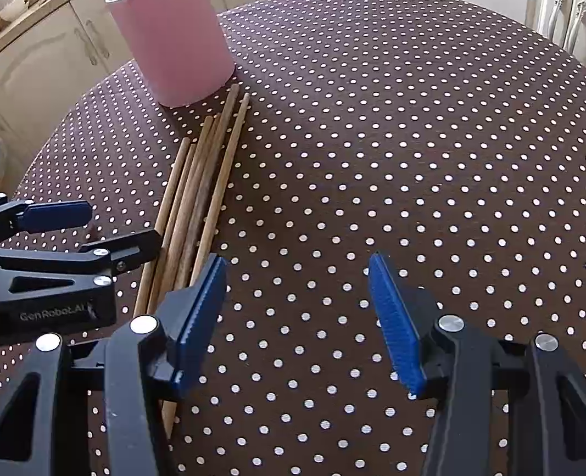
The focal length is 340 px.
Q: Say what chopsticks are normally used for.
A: Picking up and eating food
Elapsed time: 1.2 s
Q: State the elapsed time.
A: The elapsed time is 1.2 seconds.
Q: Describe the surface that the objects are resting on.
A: They are resting on a dark brown surface covered in small white polka dots.
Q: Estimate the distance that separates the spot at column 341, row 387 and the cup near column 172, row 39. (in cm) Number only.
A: 24.9
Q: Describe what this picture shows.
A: Black gripper parts reach over a polka-dot surface where several thin wooden sticks lie side by side near the base of a pink container.
